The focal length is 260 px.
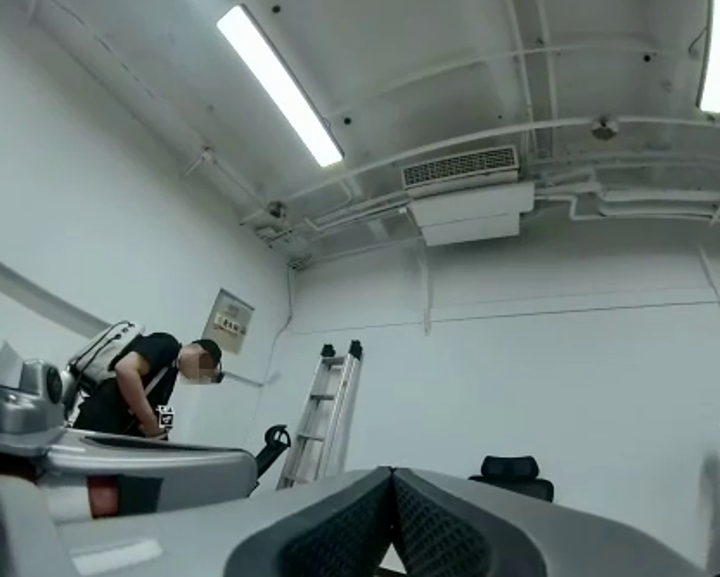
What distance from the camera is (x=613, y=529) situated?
0.086ft

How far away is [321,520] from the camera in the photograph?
0.180 ft

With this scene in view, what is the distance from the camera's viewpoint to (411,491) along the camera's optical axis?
76 mm

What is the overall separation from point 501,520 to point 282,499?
65 millimetres

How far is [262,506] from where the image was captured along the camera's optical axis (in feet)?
0.192

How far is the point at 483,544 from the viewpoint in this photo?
38mm

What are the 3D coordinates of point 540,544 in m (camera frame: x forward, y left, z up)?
(0.031, -0.038, -0.055)

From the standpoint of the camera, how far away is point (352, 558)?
2.34 inches

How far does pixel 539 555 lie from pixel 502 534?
1.1 cm

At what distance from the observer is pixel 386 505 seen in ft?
0.272

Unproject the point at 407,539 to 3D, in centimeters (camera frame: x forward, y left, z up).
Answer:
(7.1, -1.5, -9.7)

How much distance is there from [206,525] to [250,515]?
1.2cm

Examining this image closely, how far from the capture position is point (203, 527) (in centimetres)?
4.4

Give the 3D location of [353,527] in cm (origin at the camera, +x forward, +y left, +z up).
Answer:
(6.5, 0.5, -7.8)

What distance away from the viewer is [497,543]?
0.119ft
